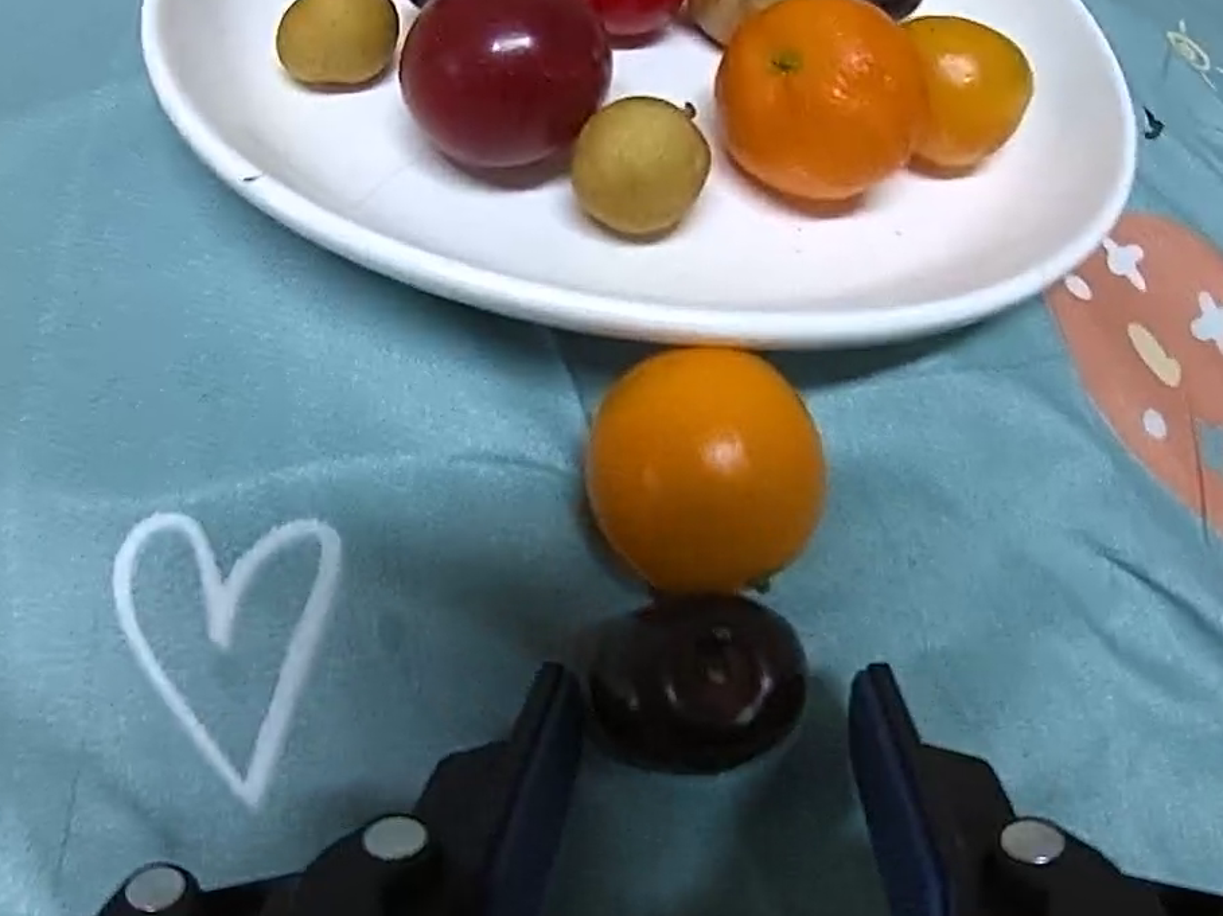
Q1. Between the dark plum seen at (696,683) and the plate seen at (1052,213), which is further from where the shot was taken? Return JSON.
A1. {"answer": "plate"}

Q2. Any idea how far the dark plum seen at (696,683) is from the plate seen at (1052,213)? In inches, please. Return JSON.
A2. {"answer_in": 5.2}

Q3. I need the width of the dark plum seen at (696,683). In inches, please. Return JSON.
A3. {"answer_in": 1.2}

